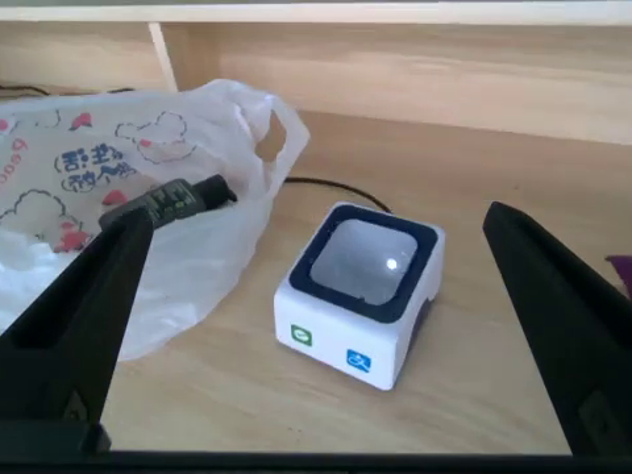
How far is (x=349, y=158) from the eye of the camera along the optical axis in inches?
21.05

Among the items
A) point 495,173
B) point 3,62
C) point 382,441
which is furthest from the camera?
point 3,62

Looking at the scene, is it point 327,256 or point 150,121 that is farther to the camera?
point 150,121

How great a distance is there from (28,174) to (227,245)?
10.90 inches

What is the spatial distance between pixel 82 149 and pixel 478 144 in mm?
478

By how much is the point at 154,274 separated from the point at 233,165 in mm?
195

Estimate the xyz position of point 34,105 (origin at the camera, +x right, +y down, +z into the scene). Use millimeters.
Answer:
(-279, -130, 413)

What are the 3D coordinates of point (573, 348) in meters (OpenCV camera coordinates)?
(0.050, 0.022, 0.088)

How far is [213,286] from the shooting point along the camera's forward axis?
13.91 inches

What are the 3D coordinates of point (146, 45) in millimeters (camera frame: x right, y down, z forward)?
(-266, -302, 668)

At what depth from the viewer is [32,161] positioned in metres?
0.460

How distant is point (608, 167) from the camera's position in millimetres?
487

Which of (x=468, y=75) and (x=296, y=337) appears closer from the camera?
(x=296, y=337)

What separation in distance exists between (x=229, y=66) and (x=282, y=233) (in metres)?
0.328

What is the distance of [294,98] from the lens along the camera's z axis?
0.625 metres

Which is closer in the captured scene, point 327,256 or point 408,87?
point 327,256

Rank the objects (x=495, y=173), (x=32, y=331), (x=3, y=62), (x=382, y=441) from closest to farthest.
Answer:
(x=32, y=331), (x=382, y=441), (x=495, y=173), (x=3, y=62)

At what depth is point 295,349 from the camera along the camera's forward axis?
0.335 meters

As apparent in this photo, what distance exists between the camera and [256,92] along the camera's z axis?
1.502ft

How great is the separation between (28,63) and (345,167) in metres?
0.702

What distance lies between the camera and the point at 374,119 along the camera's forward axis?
598 mm

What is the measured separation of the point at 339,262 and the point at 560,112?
0.352 metres

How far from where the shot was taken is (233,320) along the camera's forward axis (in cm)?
36.2
